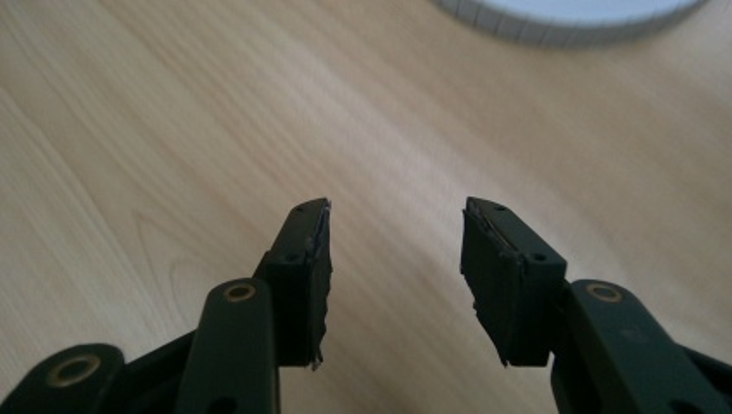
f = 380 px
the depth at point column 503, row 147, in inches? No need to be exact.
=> Approximately 6in
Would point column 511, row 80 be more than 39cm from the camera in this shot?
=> No
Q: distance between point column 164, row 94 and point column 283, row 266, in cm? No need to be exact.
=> Approximately 15cm
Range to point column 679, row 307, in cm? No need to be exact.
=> Approximately 14cm
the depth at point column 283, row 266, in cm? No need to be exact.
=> Approximately 7cm
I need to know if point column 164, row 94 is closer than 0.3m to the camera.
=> Yes
